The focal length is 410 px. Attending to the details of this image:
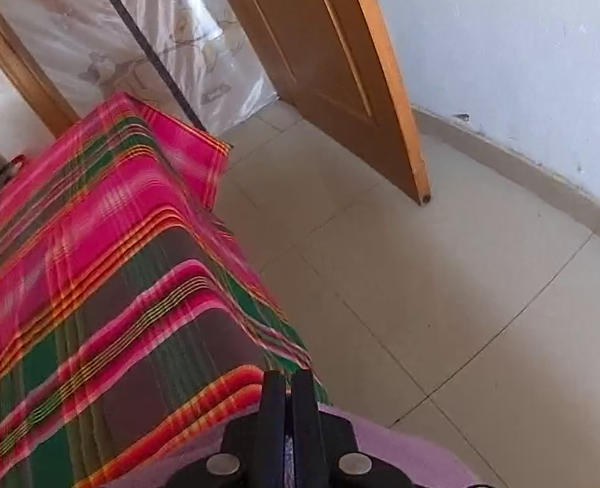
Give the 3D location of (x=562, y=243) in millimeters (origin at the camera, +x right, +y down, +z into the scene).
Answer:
(639, -12, 855)

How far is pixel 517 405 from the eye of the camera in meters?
0.687

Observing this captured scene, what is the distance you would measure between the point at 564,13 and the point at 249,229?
1100 mm

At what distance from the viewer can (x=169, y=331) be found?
180mm

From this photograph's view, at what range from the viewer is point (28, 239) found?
12.96 inches

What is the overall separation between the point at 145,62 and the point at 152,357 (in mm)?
1653

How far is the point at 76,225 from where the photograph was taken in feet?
0.949

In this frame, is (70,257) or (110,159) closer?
(70,257)

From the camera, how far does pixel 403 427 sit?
76.1cm

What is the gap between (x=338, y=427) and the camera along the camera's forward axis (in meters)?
0.088

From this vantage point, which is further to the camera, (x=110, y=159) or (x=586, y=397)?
(x=586, y=397)

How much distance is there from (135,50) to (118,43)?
0.079 metres

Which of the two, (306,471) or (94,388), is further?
(94,388)

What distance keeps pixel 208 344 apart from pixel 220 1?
1.751 m

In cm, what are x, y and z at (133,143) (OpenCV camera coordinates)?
(-15.5, -9.6, 35.7)

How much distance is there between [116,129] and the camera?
0.414 metres

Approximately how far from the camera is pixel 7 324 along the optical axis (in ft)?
0.820

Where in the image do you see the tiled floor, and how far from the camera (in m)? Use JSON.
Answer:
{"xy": [494, 286], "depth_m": 0.871}
